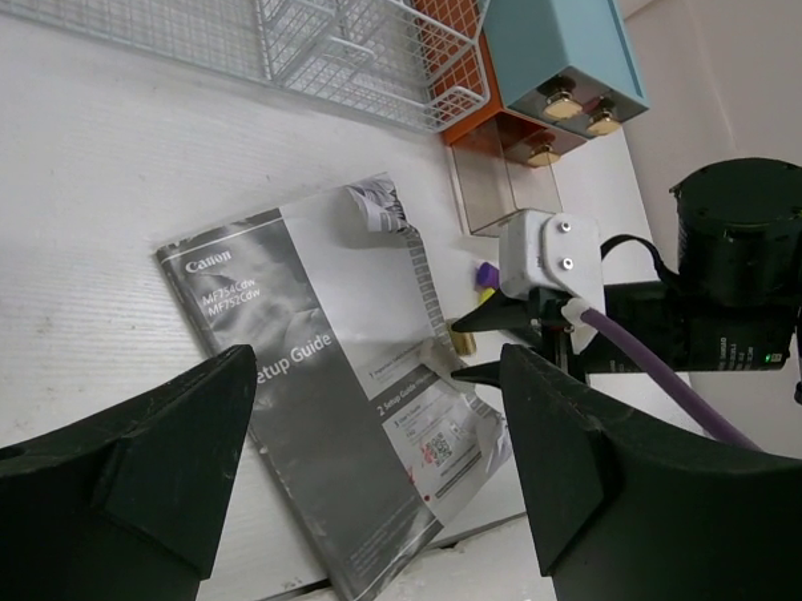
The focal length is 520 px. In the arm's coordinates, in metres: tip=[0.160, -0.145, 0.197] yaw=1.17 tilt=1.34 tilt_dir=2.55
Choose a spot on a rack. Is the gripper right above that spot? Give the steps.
Rack: pixel (321, 39)
Where the gripper would land: (163, 430)
Gap right in the image ≈ 0.042 m
Gap up in the image ≈ 0.261 m
Image right, in the arm's axes = (cos(yaw), sin(yaw)) = (cos(1.17), sin(1.17)) = (0.390, 0.921)
Image up, in the arm's axes = (-sin(yaw), cos(yaw)) = (-0.921, 0.390)
Move = gap right × image right + gap up × image up = 0.042 × (0.390, 0.921) + 0.261 × (-0.921, 0.390) = (-0.224, 0.140) m
New position = tip + move = (0.160, -0.145) + (-0.224, 0.140) = (-0.064, -0.005) m
Length of the move = √((-0.224)² + 0.140²) = 0.264 m
Lined up (within 0.02 m)? 0.264 ≥ 0.02, so no
